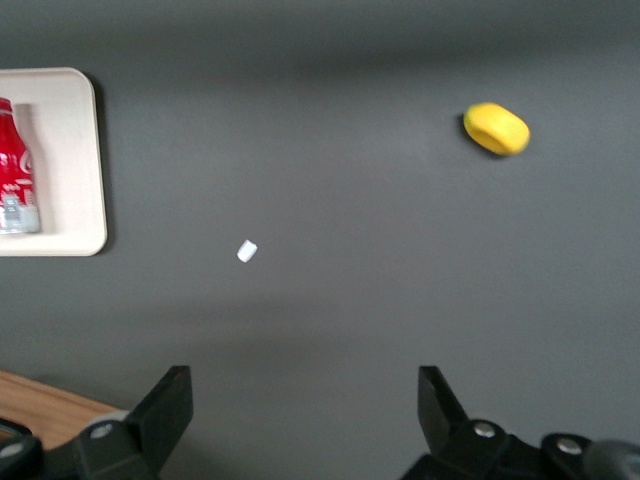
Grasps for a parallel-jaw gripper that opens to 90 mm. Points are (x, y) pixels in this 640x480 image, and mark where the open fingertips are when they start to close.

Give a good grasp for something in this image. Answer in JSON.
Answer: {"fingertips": [[477, 155], [508, 102]]}

